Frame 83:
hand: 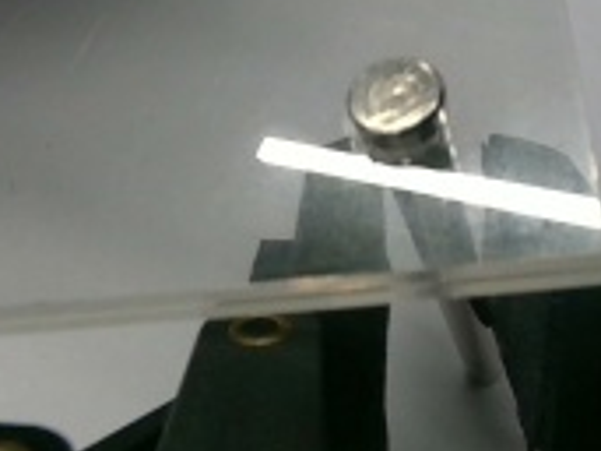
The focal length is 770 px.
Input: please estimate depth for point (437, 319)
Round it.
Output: About 4 inches
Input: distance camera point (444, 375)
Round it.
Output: About 4 inches
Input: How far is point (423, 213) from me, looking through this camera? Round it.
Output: About 3 inches
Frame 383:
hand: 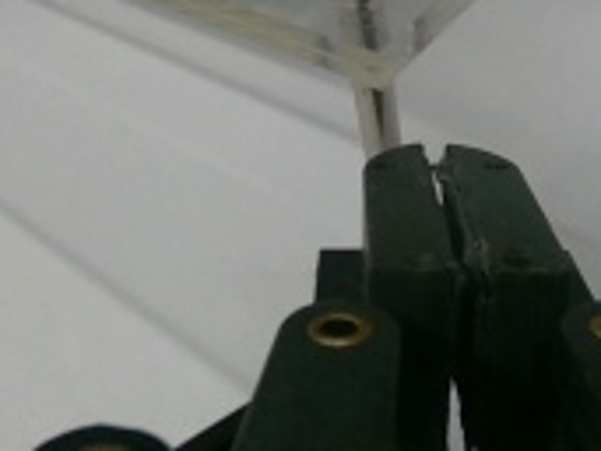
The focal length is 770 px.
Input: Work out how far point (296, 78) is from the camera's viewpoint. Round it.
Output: About 7 inches
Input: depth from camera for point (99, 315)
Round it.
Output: About 6 inches
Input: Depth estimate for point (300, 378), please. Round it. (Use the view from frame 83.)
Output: About 3 inches
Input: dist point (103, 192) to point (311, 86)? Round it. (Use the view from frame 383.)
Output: About 2 inches
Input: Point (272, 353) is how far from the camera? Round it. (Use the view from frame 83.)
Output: About 3 inches
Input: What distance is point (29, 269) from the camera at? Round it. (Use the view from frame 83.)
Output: About 5 inches
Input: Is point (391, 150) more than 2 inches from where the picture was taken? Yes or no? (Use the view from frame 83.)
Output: Yes
